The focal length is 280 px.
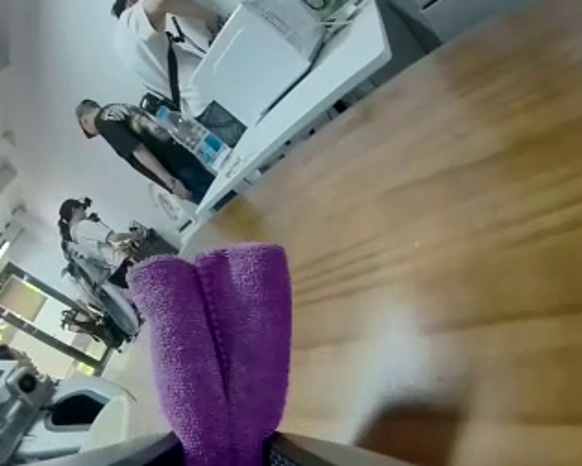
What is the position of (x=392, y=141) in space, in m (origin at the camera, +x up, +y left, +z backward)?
(0.091, -0.100, -0.280)

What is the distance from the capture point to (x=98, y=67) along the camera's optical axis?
171.6 cm

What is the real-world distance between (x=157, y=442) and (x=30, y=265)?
5.061 metres

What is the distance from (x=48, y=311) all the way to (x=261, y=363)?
495.6 cm

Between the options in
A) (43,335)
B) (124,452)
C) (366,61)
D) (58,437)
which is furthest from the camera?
(43,335)

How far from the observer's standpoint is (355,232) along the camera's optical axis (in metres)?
0.230

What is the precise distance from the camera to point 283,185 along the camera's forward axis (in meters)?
0.427

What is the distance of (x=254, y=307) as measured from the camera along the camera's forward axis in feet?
0.316

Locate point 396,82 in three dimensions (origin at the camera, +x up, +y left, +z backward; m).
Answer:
(0.200, -0.141, -0.365)

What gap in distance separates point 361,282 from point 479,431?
0.378 ft

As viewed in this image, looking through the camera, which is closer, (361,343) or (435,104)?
(361,343)

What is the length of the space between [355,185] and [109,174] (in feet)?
9.729

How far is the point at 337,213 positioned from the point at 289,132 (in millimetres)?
335

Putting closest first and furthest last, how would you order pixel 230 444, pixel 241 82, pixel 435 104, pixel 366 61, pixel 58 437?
pixel 230 444 → pixel 58 437 → pixel 435 104 → pixel 366 61 → pixel 241 82

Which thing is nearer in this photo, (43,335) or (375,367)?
(375,367)

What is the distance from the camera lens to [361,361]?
0.146 meters

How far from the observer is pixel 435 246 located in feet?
0.543

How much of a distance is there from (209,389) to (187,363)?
12 mm

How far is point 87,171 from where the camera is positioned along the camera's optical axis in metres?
2.528

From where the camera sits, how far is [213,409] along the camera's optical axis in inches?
3.11

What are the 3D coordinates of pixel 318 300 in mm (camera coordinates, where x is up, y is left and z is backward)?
(-49, -22, -206)

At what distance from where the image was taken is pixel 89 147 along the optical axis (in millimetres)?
2277

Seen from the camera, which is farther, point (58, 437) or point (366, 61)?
point (366, 61)
